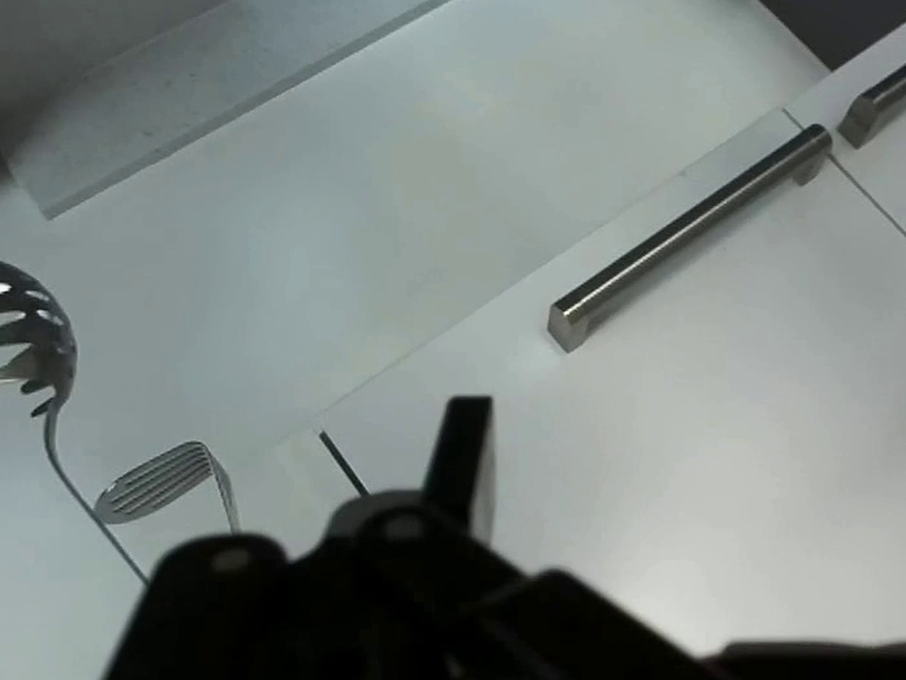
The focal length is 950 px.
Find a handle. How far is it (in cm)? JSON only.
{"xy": [794, 159], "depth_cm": 55.4}
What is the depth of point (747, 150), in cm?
56.5
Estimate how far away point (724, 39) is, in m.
1.048
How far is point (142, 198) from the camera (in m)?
0.899
